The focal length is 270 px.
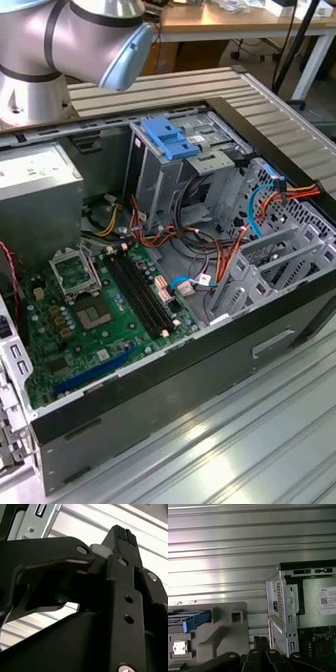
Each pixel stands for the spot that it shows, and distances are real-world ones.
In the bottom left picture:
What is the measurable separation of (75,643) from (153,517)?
31.7 cm

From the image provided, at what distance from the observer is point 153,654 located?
0.087 meters

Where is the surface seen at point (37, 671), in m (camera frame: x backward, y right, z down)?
(-0.067, -0.011, 0.019)

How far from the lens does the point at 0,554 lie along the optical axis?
90mm

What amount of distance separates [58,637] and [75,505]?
0.310 metres

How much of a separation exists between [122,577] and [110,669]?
5.2 centimetres

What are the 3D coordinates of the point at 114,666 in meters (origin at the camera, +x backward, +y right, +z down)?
(-0.067, 0.007, 0.019)

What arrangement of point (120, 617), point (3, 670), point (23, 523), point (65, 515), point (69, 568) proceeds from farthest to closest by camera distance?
point (65, 515)
point (23, 523)
point (69, 568)
point (120, 617)
point (3, 670)

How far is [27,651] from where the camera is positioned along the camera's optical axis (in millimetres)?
70

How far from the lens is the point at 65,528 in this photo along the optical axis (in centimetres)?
38.5

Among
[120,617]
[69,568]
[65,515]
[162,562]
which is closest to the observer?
[120,617]

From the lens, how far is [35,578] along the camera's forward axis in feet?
0.323

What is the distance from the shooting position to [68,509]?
0.366m

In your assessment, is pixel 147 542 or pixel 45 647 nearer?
pixel 45 647

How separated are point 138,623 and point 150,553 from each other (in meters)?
0.327

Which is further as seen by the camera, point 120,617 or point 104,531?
point 104,531

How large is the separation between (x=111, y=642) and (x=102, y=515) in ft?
1.032

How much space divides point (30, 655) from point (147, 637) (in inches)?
1.68

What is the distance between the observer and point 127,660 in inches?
2.76

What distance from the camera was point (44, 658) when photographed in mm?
70

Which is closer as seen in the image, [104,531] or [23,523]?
[23,523]

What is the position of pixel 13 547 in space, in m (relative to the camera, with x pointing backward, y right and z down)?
(-0.096, -0.024, -0.014)

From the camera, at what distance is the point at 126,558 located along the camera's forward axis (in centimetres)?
13.0
